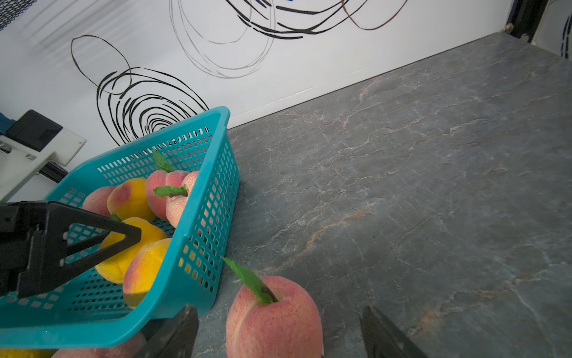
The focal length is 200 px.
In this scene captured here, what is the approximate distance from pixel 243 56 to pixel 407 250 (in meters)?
0.428

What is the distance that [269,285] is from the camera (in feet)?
0.525

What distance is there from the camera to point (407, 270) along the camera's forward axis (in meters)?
0.178

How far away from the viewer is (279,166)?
0.329 m

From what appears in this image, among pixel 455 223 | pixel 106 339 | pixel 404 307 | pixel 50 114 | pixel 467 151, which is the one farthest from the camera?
pixel 50 114

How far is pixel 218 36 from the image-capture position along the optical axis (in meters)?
0.401

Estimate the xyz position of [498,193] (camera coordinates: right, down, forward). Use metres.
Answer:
(0.206, 0.013, 0.188)

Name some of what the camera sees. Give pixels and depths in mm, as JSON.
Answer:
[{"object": "pink peach", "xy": [272, 322], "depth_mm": 130}, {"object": "desk", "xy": [402, 186], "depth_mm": 228}]

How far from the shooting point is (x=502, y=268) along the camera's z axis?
15.5 centimetres

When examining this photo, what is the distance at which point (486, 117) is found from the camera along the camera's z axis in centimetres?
24.2

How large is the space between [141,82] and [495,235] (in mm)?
643

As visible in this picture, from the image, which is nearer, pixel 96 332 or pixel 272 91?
pixel 96 332

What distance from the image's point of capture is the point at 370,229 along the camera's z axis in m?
0.212

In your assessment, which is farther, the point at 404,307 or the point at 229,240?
the point at 229,240

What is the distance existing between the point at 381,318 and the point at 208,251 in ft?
0.575

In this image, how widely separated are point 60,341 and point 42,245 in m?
0.076

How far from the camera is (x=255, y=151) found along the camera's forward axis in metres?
0.381

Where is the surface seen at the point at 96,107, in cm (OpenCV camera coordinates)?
(-47.5, -16.9, 51.7)
